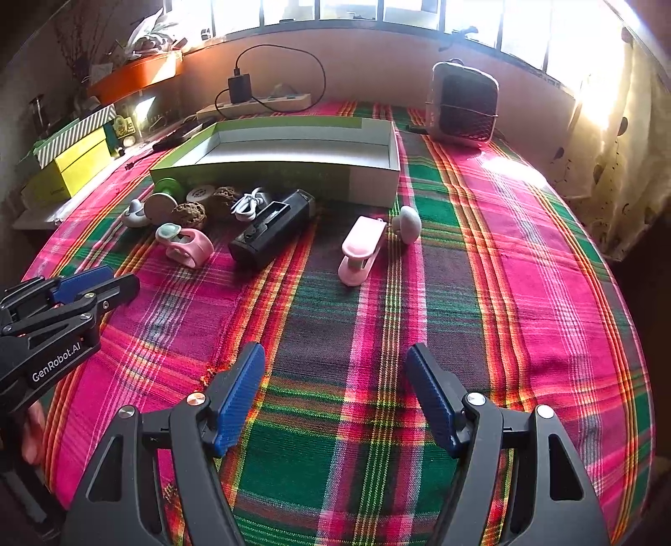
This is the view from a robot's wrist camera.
The camera's distance to the spot at (511, 190) comes out to 24.6 cm.
When the spot at (504, 325) and the spot at (175, 274) are compared by camera distance, the farther is the spot at (175, 274).
From where the picture was taken, the spot at (396, 155) is about 20.3 cm away.
